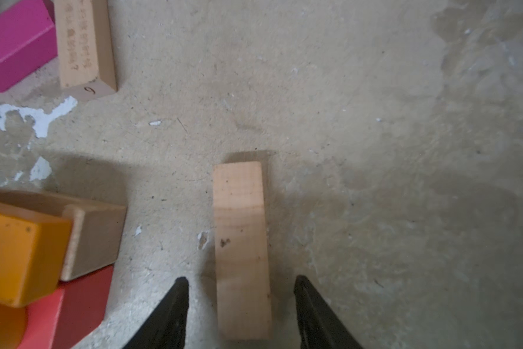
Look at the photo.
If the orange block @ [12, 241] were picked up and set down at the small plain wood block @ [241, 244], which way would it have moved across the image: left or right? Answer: Right
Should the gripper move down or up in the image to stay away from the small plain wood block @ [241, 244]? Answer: Down
